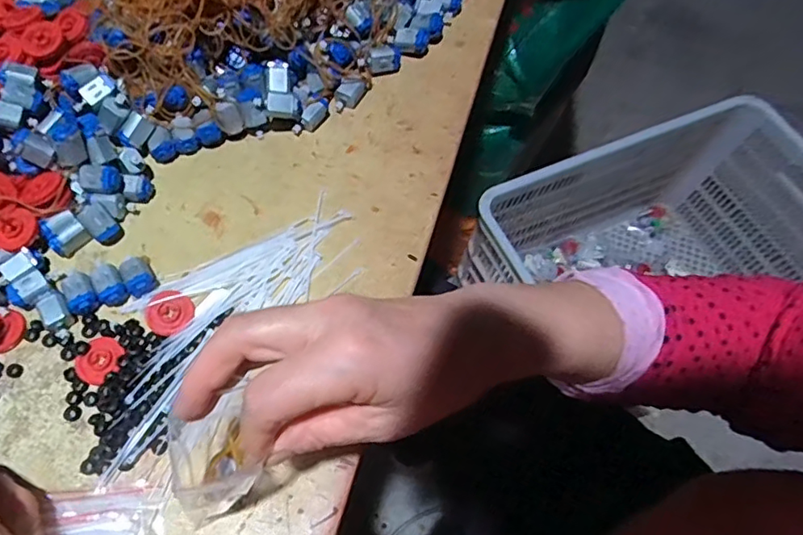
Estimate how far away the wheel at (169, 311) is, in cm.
38.4
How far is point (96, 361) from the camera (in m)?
0.369
